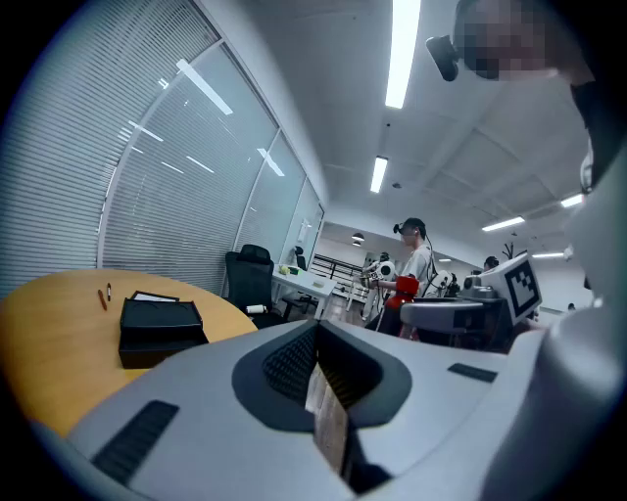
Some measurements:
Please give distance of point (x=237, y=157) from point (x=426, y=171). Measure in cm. 363.1
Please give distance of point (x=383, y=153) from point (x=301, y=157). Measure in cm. 189.5
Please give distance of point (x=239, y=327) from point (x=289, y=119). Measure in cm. 220.2
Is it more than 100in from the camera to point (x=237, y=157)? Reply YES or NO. NO.
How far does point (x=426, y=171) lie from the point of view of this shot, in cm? 261.5
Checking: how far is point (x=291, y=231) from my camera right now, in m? 2.562
